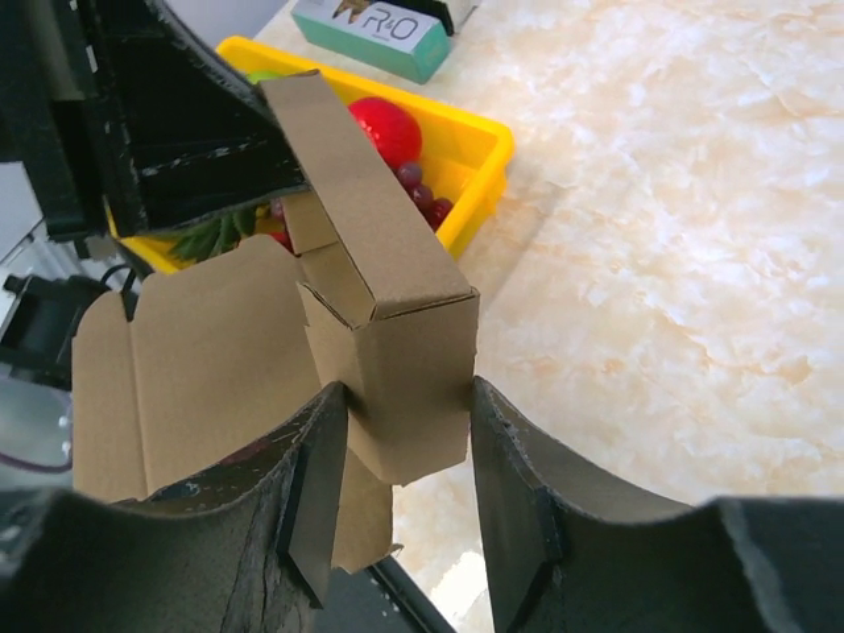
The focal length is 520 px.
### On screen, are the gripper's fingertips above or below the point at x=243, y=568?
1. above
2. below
1

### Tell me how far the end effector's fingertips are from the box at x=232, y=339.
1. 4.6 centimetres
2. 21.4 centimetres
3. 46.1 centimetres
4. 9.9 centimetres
4

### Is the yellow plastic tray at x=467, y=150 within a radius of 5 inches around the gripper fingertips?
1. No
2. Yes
1

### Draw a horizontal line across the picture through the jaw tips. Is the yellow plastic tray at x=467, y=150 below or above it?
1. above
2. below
1

